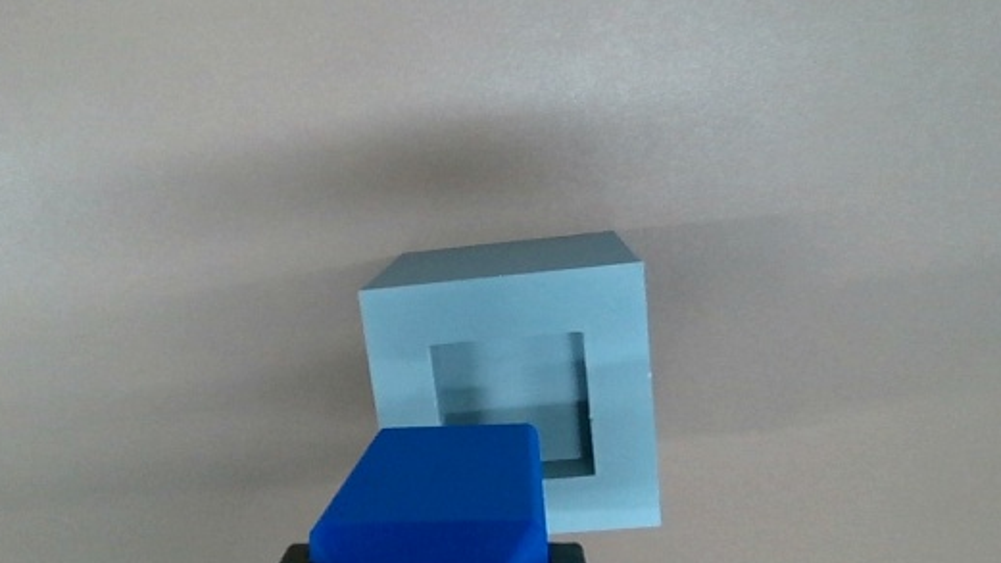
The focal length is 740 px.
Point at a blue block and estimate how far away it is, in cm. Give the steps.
Location: (506, 333)
Edges: (375, 399), (649, 377)
Size in pixels = sqrt((649 - 375)^2 + (399 - 377)^2) = 275 px
True size ≈ 8.9 cm
Distance = focal length * true size / size in pixels = 740 * 8.9 / 275 = 23.9 cm
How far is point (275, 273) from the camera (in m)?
0.317
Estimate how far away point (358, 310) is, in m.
0.318
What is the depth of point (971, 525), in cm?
32.1
